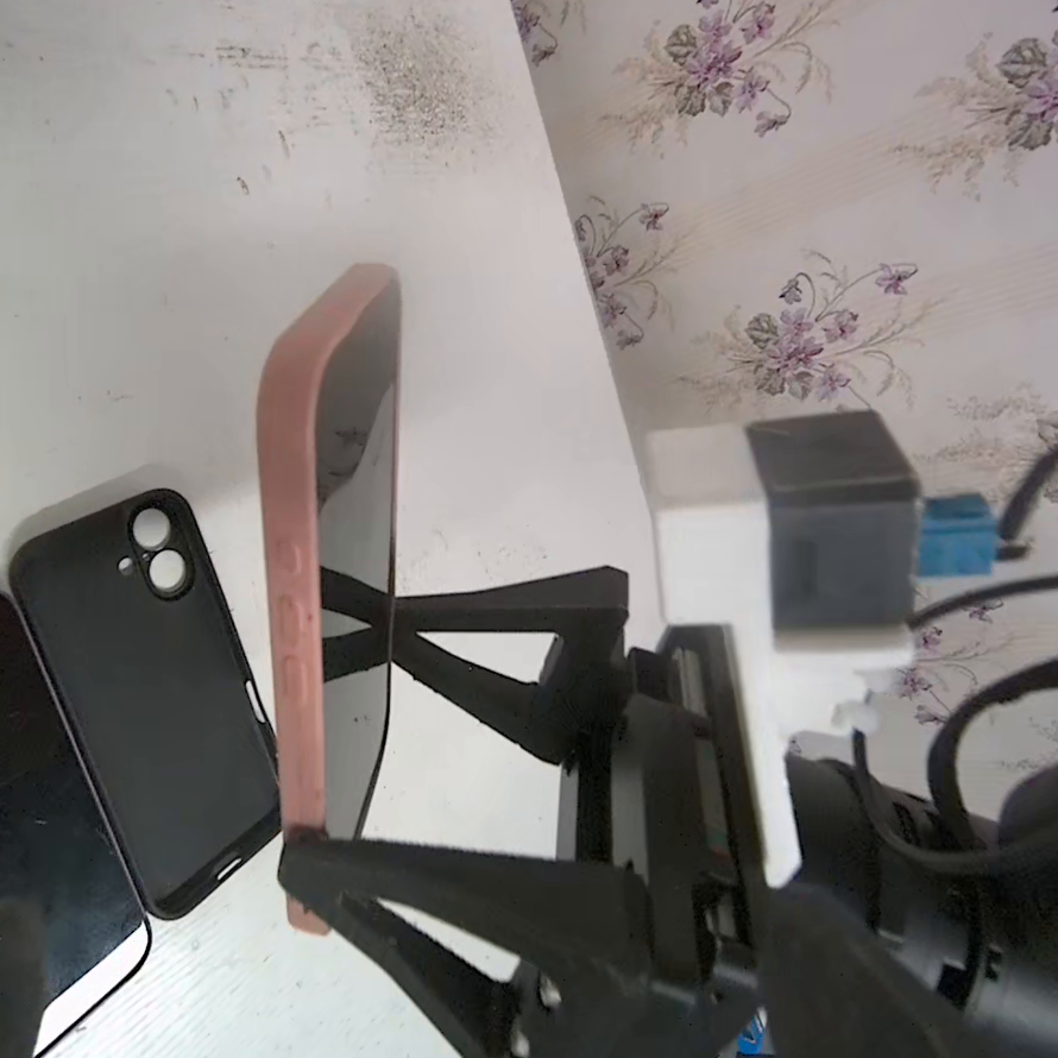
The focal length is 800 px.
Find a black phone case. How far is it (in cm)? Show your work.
Location: (146, 659)
Edge pixels: (88, 516), (233, 869)
Size in pixels = sqrt((233 - 88)**2 + (869 - 516)**2) = 382 px
Physical size ~ 15.0 cm
Distance = focal length * physical size / size in pixels = 800 * 15.0 / 382 = 31.4 cm
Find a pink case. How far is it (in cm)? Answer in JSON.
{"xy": [297, 361], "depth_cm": 14.4}
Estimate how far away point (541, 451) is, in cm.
54.1
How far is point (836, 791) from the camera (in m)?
0.200
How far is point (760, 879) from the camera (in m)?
0.167
